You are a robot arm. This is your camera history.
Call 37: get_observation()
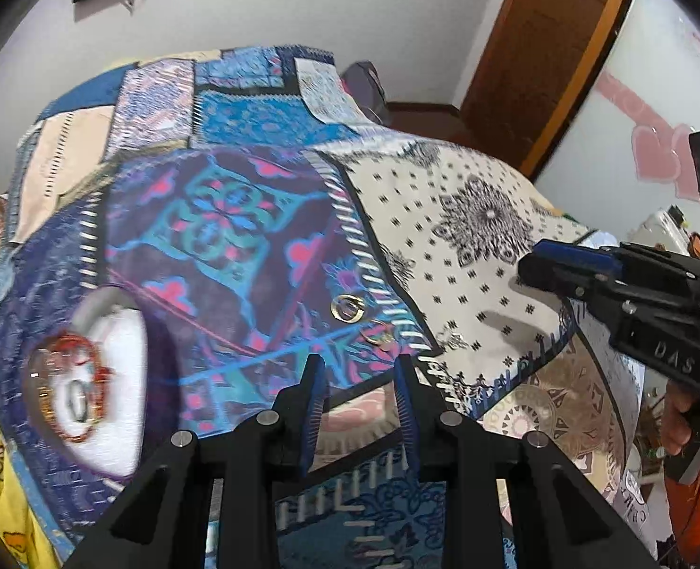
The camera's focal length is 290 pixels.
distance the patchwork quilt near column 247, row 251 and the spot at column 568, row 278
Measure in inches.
7.3 inches.
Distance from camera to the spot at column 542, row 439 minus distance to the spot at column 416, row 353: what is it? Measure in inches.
-4.5 inches.
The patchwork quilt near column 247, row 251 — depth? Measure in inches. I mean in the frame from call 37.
7.0 inches.
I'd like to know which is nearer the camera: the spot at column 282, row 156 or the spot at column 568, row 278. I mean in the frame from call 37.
The spot at column 568, row 278.
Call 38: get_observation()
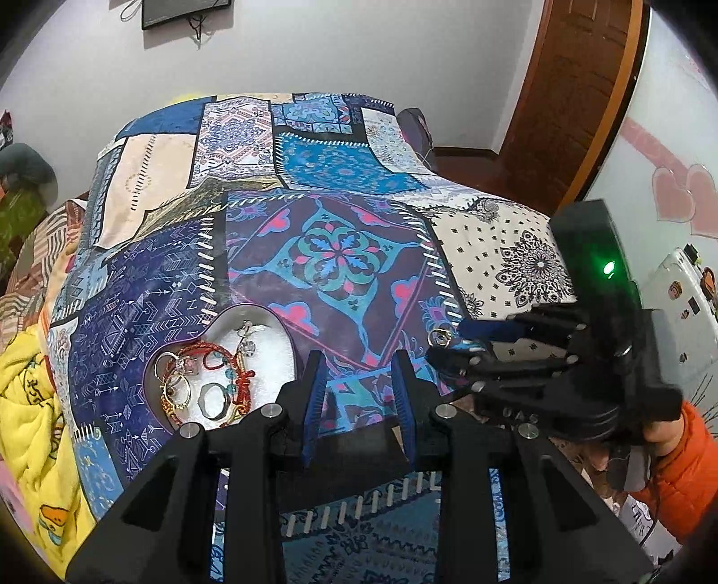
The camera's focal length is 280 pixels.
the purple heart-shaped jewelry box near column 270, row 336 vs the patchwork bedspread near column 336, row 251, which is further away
The patchwork bedspread.
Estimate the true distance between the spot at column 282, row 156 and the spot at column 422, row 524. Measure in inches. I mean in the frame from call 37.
11.4 inches.
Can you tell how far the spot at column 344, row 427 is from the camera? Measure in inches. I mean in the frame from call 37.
5.5 inches.
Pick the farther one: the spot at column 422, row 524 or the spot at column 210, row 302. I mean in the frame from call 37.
The spot at column 210, row 302.
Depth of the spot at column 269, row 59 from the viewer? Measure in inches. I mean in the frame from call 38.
35.0 inches.
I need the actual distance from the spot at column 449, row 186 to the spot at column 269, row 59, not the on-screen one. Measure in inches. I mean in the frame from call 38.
44.1 inches.
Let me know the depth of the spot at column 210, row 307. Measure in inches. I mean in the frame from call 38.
7.5 inches.
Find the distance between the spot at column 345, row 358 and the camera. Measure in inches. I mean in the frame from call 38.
7.6 inches.
